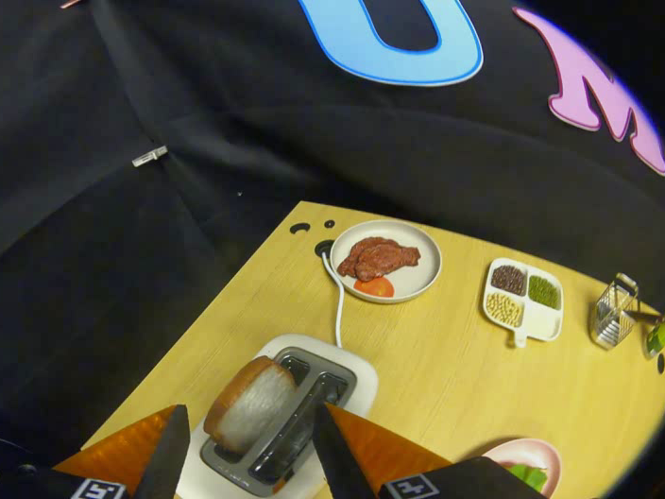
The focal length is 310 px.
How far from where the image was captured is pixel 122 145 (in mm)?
632

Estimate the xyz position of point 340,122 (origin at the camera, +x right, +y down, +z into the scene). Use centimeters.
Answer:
(3.2, -30.2, 59.7)

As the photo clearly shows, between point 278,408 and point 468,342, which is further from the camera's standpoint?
point 468,342

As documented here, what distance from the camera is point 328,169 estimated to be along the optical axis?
0.717 m

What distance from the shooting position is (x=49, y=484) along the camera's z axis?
30 mm

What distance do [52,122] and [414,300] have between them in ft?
2.923

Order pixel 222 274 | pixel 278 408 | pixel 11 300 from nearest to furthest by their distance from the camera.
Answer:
pixel 278 408 < pixel 11 300 < pixel 222 274

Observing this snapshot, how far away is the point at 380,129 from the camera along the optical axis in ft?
1.887

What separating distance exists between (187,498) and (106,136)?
33.60 inches

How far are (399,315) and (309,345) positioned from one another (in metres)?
0.260

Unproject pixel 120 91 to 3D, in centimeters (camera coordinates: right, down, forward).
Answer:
(-51.1, -52.7, 58.5)

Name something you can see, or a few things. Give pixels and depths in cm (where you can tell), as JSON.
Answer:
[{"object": "divided dish", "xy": [523, 301]}, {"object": "leafy greens", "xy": [528, 475]}, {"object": "table", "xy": [443, 384], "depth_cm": 38.8}, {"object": "toaster", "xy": [275, 431], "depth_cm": 20.9}]

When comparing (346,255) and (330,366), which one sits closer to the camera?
(330,366)

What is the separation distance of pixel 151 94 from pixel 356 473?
35.96 inches

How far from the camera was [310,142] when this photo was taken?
2.205ft

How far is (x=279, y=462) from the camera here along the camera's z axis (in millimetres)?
185

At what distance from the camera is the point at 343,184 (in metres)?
0.736

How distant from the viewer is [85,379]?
0.558m
